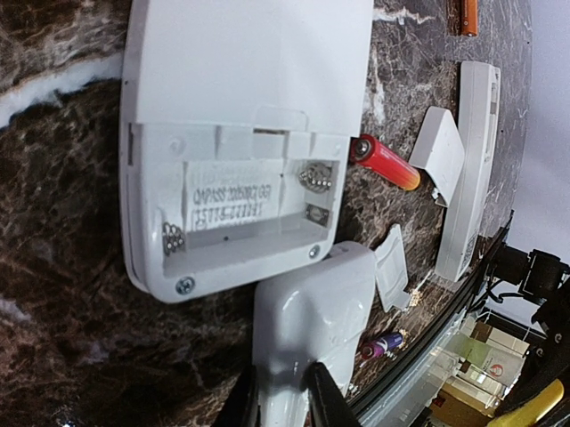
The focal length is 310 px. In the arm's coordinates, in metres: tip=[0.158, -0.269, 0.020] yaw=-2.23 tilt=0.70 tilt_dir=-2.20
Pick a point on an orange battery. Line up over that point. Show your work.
Orange battery: pixel (369, 151)
Spot straight below the gripper: (284, 376)
Gap right in the image ≈ 0.040 m
Gap up in the image ≈ 0.068 m
Image right, in the arm's axes = (cos(yaw), sin(yaw)) = (cos(-2.23), sin(-2.23)) = (-0.612, -0.790)
Image up, in the arm's axes = (-sin(yaw), cos(yaw)) = (0.790, -0.612)
Move = gap right · image right + gap up · image up = 0.040 · (-0.612, -0.790) + 0.068 · (0.790, -0.612) = (0.029, -0.073) m
Target = tip + move = (0.158, -0.269) + (0.029, -0.073) = (0.187, -0.342) m
Distance to move = √(0.029² + (-0.073)²) = 0.079 m
Lined up to begin with (within 0.02 m)? 0.079 ≥ 0.02, so no
